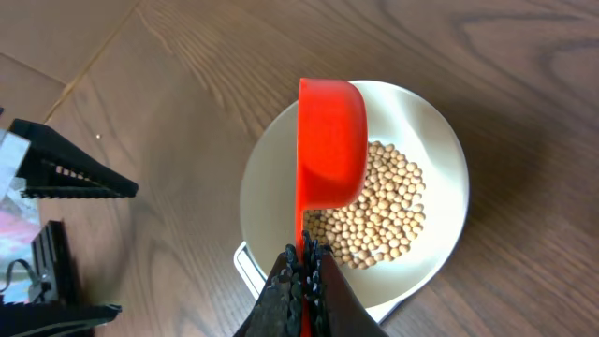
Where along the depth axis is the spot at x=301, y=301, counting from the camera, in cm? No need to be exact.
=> 7
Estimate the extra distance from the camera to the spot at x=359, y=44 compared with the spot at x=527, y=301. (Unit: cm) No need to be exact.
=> 15
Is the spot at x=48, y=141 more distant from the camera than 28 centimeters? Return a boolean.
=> False
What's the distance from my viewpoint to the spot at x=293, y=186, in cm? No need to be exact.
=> 29
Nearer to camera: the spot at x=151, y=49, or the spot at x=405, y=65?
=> spot at x=405, y=65
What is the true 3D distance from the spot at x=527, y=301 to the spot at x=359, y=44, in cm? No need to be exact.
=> 31
